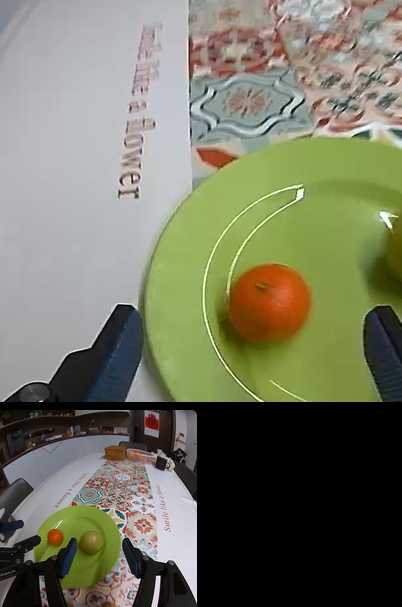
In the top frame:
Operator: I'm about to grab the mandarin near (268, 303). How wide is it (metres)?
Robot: approx. 0.041 meters
